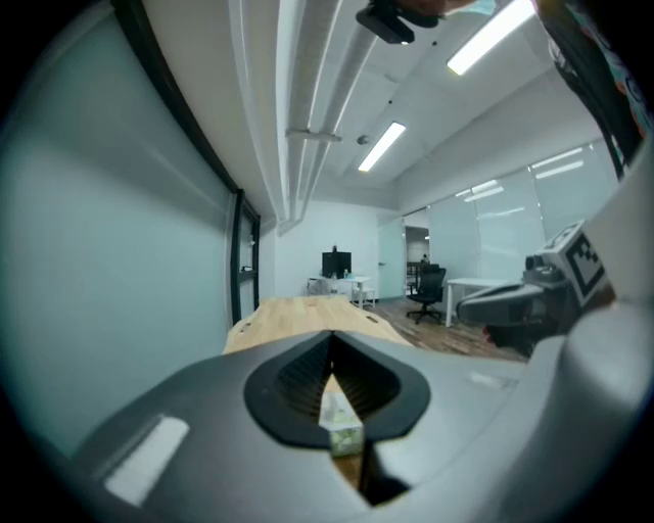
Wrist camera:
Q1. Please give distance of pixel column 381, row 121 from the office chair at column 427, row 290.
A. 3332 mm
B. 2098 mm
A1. A

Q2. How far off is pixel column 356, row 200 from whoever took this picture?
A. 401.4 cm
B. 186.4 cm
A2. A

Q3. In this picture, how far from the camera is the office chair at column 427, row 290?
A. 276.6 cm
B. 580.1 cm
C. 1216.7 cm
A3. A

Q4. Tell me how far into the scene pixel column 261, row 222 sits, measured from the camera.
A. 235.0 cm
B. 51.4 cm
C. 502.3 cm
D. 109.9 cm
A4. A

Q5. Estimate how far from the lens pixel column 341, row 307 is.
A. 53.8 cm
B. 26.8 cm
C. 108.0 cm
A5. C

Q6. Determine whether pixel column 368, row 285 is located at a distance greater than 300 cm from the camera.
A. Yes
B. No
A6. A

